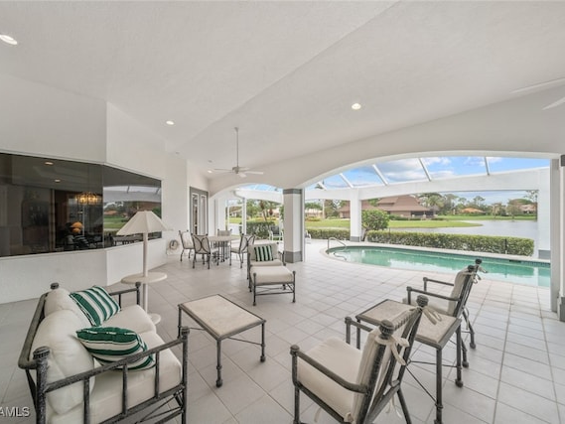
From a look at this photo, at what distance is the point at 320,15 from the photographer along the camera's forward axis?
218 cm

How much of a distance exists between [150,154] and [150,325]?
16.0 ft

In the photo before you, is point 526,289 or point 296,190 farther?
point 296,190

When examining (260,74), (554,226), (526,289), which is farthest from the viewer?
(526,289)

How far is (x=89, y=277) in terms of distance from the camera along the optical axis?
4082 millimetres

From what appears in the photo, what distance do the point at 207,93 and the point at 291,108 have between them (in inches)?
57.2

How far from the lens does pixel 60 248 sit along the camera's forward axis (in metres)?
3.88

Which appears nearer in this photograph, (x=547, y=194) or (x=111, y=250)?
(x=111, y=250)

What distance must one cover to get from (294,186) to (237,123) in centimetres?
276

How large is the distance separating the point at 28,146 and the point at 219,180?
6.93m

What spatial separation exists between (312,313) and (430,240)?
9.37m

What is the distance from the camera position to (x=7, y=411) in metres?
1.65

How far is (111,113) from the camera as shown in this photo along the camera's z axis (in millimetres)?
4243

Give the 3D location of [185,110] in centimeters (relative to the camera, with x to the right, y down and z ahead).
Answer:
(-183, -189, 420)

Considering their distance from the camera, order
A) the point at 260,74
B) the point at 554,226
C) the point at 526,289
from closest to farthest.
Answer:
the point at 260,74 < the point at 554,226 < the point at 526,289

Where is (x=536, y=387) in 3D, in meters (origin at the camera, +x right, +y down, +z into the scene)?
(2.19, 1.52, 2.00)

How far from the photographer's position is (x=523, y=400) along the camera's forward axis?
1862 millimetres

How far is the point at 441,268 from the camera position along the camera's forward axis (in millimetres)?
7381

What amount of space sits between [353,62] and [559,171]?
145 inches

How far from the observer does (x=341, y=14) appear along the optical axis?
217 centimetres

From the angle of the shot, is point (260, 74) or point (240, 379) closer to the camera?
point (240, 379)

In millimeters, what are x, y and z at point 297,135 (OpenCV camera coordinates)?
(333, -1775, 5261)

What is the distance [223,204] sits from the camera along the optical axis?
1282 cm
